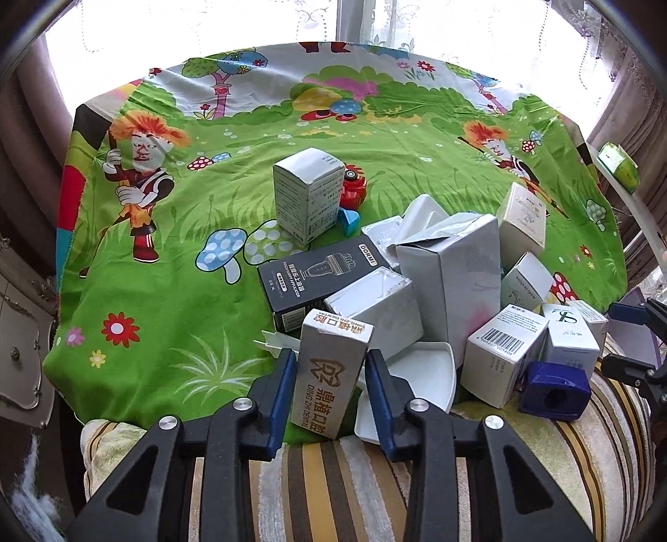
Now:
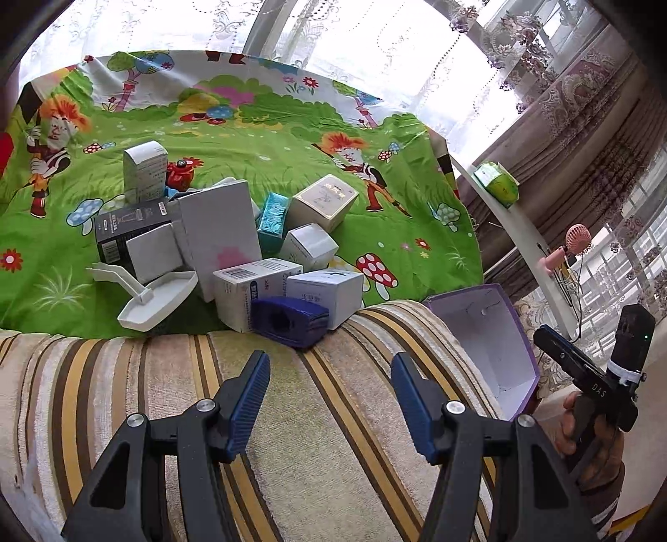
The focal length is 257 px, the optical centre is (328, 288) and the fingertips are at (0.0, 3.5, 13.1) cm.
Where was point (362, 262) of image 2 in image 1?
[554, 285]
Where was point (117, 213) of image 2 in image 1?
[295, 262]
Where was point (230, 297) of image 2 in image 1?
[497, 374]
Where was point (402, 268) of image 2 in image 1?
[581, 286]
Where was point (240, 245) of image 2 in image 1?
[486, 298]
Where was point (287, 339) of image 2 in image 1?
[555, 414]
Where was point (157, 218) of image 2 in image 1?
[364, 270]
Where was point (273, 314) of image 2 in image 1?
[551, 392]
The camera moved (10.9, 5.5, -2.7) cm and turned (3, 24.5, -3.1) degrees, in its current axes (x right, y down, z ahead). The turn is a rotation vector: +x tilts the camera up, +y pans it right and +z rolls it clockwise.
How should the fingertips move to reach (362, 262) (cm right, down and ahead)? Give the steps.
In image 1: (554, 285)
Lens distortion: too large to triangulate
Estimated depth ≈ 33.4 cm
Right of the camera = (x - centre x) * depth / focal length = (362 - 328) * 33.4 / 257 = 4.4 cm
Down from the camera = (y - centre y) * depth / focal length = (262 - 288) * 33.4 / 257 = -3.4 cm
From the fingertips = (right, down, depth) - fingertips = (4.4, -3.4, 33.4) - (0.0, 3.5, 13.1) = (4.4, -6.9, 20.3) cm
Between the fingers? no
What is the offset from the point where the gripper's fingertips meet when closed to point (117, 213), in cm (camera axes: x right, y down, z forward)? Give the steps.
In image 1: (295, 262)
Lens distortion: too large to triangulate
Estimated depth ≈ 17.2 cm
Right of the camera ≈ -19.8 cm
Down from the camera ≈ -7.0 cm
From the fingertips = (right, down, depth) - fingertips = (-19.8, -7.0, 17.2) - (0.0, 3.5, 13.1) = (-19.8, -10.5, 4.1) cm
Between the fingers? no
